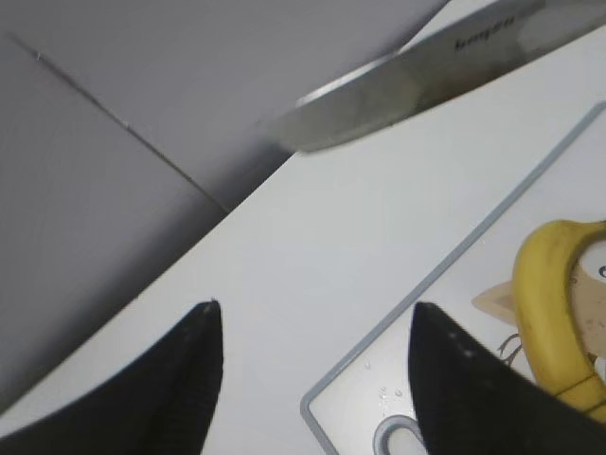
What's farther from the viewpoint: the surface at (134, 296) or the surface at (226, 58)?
The surface at (134, 296).

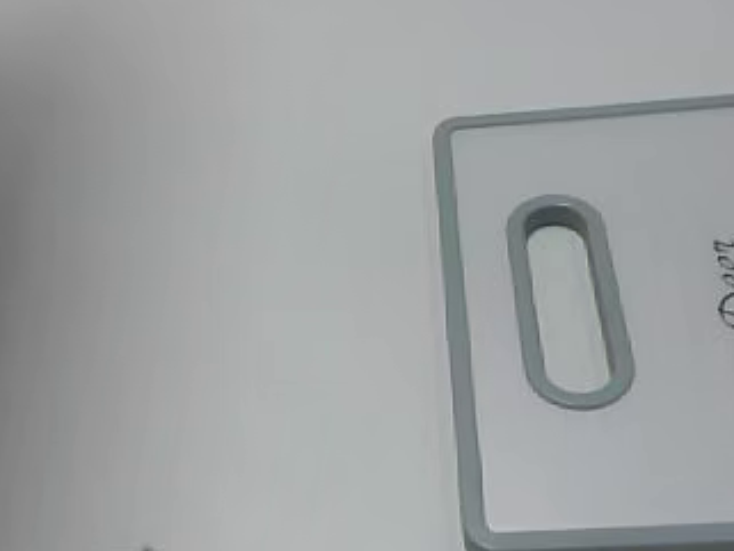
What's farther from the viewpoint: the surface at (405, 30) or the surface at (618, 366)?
The surface at (405, 30).

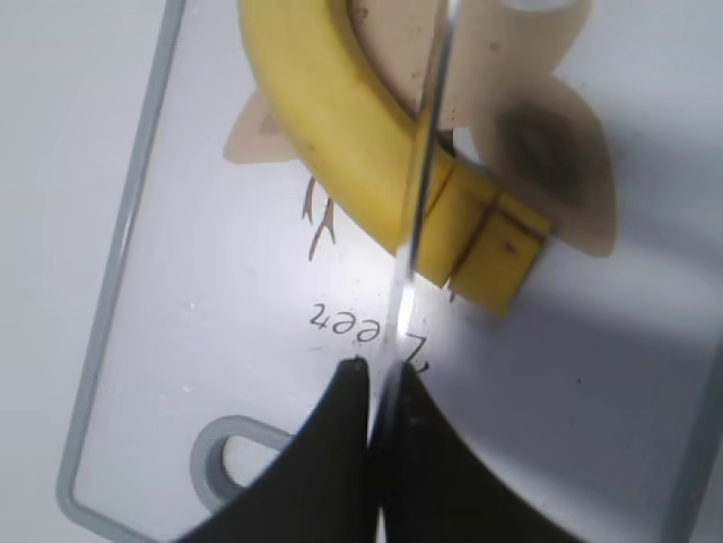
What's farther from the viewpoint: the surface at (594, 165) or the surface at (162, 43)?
The surface at (162, 43).

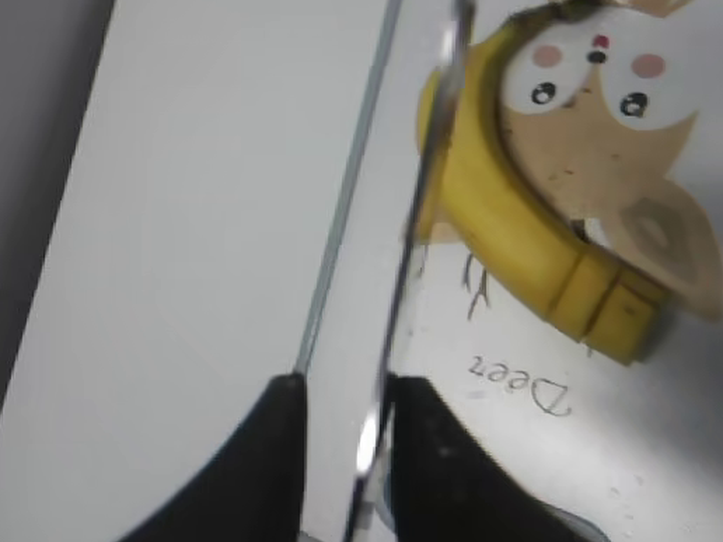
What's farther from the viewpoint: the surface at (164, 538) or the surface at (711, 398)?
The surface at (711, 398).

